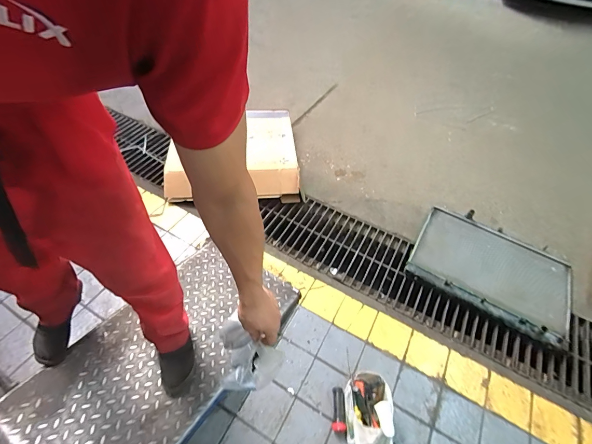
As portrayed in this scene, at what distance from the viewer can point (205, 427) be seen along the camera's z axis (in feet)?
3.29

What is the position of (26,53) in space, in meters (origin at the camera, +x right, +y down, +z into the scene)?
(-0.196, -0.123, 0.223)

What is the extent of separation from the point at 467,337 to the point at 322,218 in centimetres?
87.7

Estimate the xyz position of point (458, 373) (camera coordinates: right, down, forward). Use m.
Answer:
(0.573, 0.533, 1.086)

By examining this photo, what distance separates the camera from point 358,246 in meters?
1.61

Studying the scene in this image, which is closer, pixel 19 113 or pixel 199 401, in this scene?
pixel 19 113

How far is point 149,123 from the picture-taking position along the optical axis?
1.99 metres

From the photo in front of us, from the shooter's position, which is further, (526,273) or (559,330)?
(526,273)

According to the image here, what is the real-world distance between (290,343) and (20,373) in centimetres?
94.9

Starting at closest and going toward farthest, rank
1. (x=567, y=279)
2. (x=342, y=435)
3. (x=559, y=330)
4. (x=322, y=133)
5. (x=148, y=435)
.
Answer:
(x=148, y=435) < (x=342, y=435) < (x=559, y=330) < (x=567, y=279) < (x=322, y=133)

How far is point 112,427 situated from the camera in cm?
87.9

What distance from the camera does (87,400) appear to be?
919mm

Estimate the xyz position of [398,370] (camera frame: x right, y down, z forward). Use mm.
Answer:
(373, 537, 1117)

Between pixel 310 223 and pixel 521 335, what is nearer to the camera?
pixel 521 335

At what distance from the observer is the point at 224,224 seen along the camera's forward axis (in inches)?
16.84

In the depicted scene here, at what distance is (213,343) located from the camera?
43.57 inches

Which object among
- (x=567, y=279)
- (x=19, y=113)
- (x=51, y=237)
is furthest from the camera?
(x=567, y=279)

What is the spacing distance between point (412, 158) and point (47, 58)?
6.981 feet

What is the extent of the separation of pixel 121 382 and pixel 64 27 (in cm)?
107.8

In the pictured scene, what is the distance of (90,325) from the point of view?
47.28 inches

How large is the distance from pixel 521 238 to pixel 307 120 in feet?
4.92

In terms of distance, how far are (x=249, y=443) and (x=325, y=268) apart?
0.77 meters

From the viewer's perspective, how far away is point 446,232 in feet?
5.04
